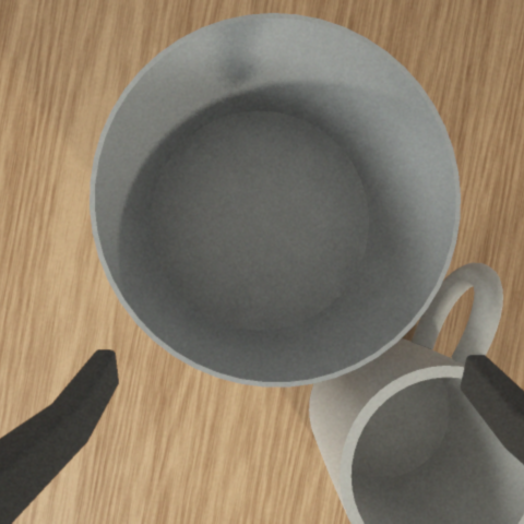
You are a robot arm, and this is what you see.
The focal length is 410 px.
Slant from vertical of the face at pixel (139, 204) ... 3 deg
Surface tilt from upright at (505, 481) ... 1 deg
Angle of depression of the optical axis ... 85 deg
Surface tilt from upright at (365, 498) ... 1 deg
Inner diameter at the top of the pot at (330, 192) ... 11.3 cm
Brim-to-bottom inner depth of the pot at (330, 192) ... 7.3 cm
